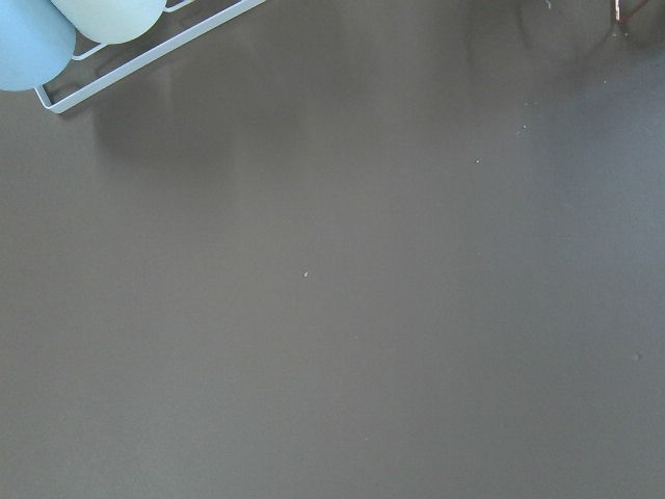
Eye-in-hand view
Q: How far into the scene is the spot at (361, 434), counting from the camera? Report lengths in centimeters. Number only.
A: 39.9
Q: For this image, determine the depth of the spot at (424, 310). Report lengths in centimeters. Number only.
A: 40.0
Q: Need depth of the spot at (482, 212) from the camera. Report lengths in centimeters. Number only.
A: 40.2
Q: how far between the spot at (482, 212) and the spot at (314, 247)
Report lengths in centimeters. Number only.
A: 14.3
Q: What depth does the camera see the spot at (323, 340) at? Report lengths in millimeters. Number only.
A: 403
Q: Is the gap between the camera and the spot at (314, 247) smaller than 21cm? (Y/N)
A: N
